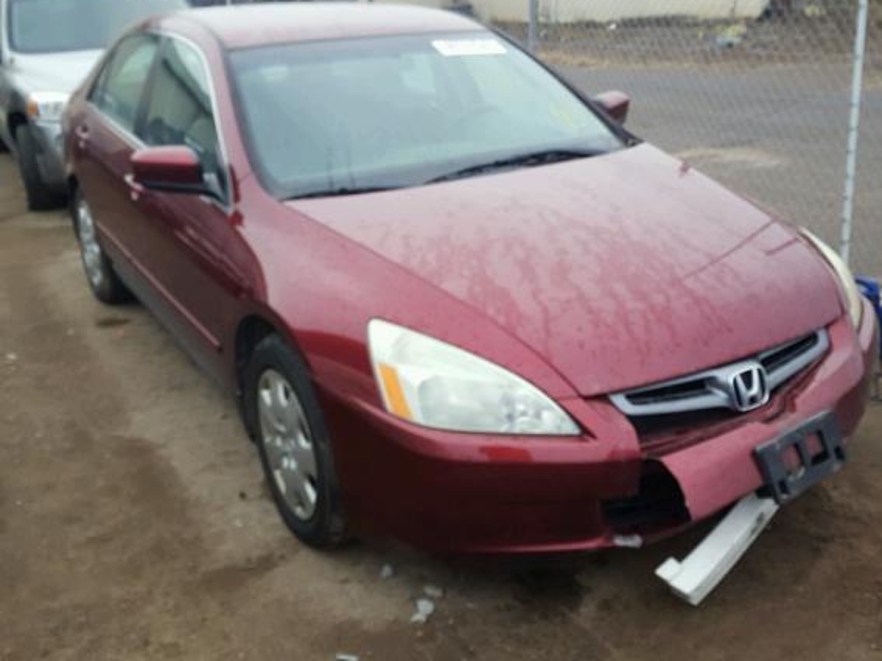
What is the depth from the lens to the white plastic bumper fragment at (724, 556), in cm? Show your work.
Edges: (673, 592), (769, 497)
True span across the line of sight ~ 35.7 cm
Span in pixels = sqrt((769 - 673)**2 + (592 - 497)**2) = 135 px
Focal length ~ 1000 px
Distance = focal length * true span / span in pixels = 1000 * 35.7 / 135 = 264.4 cm
